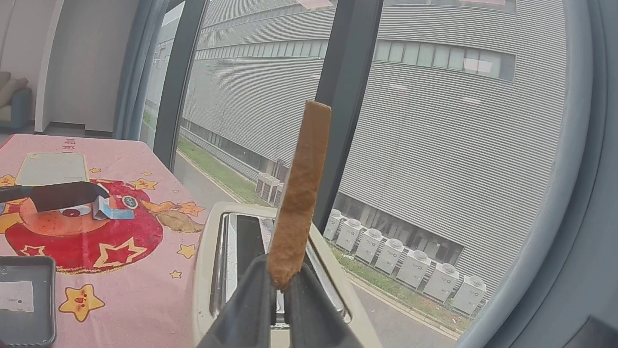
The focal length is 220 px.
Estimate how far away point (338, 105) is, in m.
0.665
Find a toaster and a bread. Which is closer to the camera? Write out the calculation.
Toaster: at (240, 262), depth ≈ 17.2 cm
Bread: at (300, 194), depth ≈ 8.7 cm
Comparison: 8.7 < 17.2
Closer to the camera: bread
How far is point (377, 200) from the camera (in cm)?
61.8
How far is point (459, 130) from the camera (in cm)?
47.5
